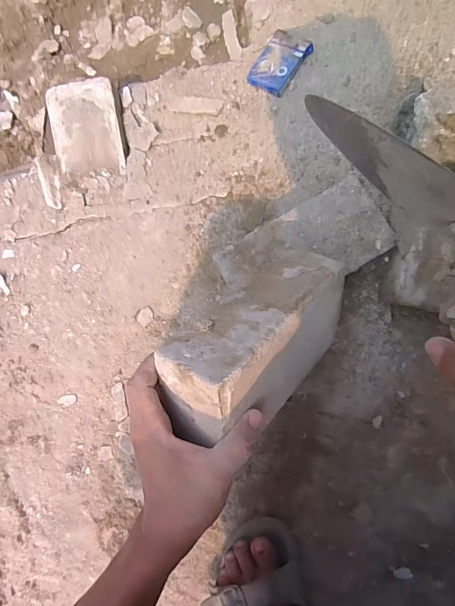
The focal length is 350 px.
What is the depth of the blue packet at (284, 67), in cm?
53.7
